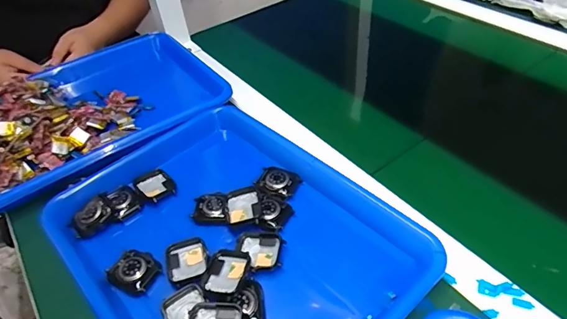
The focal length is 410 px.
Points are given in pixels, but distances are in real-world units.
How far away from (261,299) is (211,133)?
0.232 metres

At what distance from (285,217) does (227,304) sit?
0.354 ft

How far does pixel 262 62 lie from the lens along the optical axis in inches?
36.36

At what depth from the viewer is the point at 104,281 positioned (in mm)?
382

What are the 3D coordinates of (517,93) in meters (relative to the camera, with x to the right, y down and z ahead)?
(0.568, -0.161, 1.002)

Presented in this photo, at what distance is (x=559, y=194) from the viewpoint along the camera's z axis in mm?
997

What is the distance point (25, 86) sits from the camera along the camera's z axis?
55.9 cm

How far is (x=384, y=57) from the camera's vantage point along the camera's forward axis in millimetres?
1027

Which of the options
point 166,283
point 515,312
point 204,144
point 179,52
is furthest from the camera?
point 179,52

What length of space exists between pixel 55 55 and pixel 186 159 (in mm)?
484

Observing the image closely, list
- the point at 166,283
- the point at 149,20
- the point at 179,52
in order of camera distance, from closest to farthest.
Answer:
the point at 166,283, the point at 179,52, the point at 149,20

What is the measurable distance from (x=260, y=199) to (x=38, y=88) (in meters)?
0.368

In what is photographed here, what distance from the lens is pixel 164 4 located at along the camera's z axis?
0.645 m

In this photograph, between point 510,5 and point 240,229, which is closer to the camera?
point 240,229

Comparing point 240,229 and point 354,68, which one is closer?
point 240,229

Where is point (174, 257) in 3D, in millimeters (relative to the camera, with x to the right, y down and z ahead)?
(-103, 92, 389)

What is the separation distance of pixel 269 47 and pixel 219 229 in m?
0.577

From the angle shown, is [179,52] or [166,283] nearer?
[166,283]

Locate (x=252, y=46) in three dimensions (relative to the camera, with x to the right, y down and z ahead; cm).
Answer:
(-6.7, -23.9, 87.5)

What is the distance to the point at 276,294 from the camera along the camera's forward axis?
36.0cm

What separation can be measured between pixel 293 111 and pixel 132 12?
1.449ft

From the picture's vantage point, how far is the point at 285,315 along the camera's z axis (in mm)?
347

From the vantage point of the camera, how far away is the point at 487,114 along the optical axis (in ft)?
3.460
